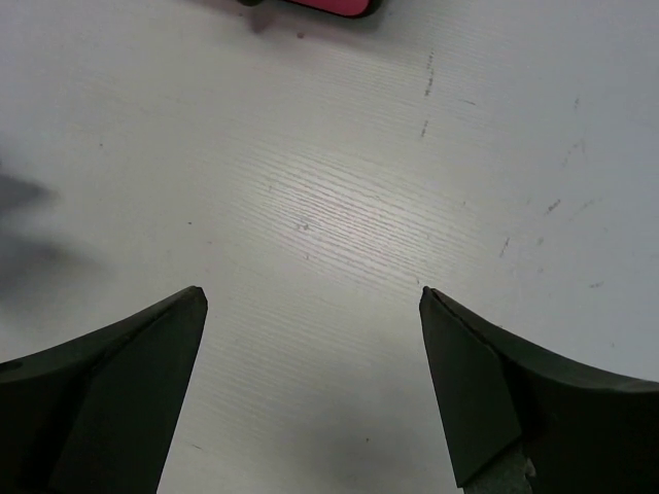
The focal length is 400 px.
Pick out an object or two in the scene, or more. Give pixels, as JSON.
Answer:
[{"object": "lowest drawer", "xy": [332, 6]}]

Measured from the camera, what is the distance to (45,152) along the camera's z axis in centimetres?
33.9

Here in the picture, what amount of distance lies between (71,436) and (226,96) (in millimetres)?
301

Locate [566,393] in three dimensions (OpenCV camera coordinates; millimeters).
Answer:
(36, 21, 61)

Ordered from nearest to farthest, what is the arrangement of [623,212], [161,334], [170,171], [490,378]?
[490,378] < [161,334] < [623,212] < [170,171]

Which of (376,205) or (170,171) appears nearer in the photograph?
(376,205)

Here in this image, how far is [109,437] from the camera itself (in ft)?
0.281

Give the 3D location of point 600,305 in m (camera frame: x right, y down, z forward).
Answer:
(0.183, 0.035, 0.269)

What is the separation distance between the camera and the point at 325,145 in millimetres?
309

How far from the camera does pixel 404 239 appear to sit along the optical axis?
29.1 centimetres

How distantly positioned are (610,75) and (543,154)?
7.6 centimetres

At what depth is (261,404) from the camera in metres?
0.288

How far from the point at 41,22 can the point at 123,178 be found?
0.174 metres

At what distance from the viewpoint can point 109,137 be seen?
0.334m

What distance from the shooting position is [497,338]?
9.7 centimetres

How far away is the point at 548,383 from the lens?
0.220ft

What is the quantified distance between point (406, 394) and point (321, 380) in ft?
0.195
